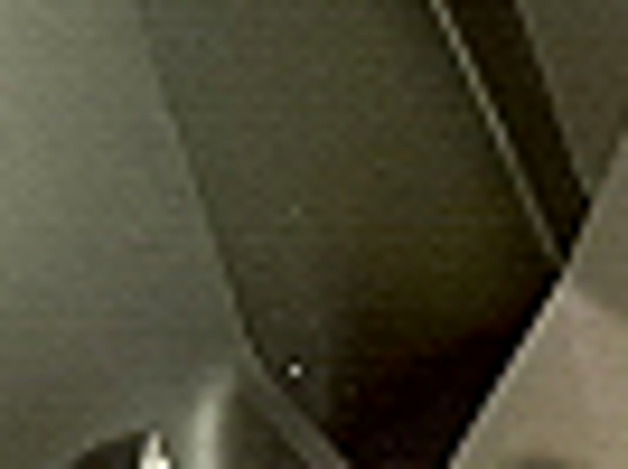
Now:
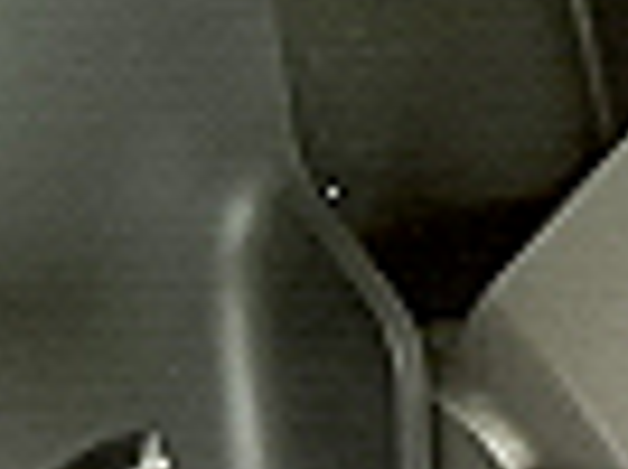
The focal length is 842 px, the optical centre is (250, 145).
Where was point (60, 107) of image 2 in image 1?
[18, 366]
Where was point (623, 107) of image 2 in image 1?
[558, 219]
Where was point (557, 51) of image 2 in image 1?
[486, 177]
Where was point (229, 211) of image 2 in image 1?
[196, 425]
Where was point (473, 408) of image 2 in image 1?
out of view
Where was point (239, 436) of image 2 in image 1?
out of view
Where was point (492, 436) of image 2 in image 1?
out of view
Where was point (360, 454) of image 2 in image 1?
out of view
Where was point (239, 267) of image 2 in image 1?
out of view
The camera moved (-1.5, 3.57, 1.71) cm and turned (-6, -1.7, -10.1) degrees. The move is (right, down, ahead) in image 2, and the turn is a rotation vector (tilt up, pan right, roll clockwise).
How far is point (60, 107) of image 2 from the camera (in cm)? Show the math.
In image 1: (18, 366)
Lens distortion: small
Corrected for the turn = (18, 366) rotated by (6, 1.7, 10.1) degrees = (22, 233)
Shift in y = 233 - 107 = 126 px
Pixels from centre = 233 - 145 = 88 px
Depth = (focal length · move down - pixels from centre · move ahead) / shift = (842 · 3.57 - 88 · 1.71) / 126 = (3005.94 - 150.48) / 126 = 2855.46 / 126 = 22.7 cm
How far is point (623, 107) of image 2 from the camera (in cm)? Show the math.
In image 1: (558, 219)
Lens distortion: small
Corrected for the turn = (558, 219) rotated by (6, 1.7, 10.1) degrees = (574, 187)
Shift in y = 187 - 107 = 80 px
Pixels from centre = 187 - 145 = 42 px
Depth = (focal length · move down - pixels from centre · move ahead) / shift = (842 · 3.57 - 42 · 1.71) / 80 = (3005.94 - 71.82) / 80 = 2934.12 / 80 = 36.7 cm
